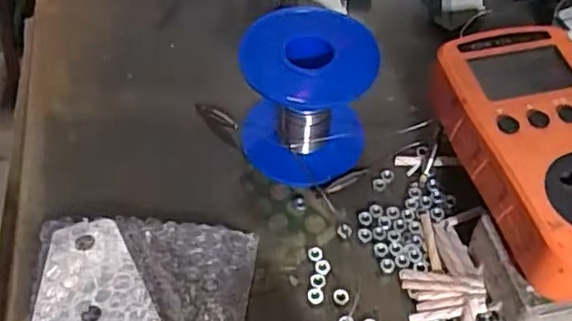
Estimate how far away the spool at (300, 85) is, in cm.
31.7
